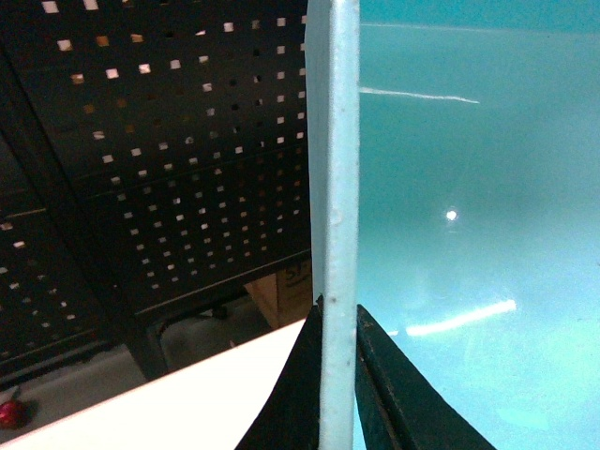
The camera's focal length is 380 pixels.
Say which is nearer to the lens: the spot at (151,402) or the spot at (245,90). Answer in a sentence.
The spot at (151,402) is in front.
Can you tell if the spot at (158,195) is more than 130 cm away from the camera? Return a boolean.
false
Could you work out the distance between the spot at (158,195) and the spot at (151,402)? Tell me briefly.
Just about 30.0 cm.
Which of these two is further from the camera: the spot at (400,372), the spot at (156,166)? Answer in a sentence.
The spot at (156,166) is farther.
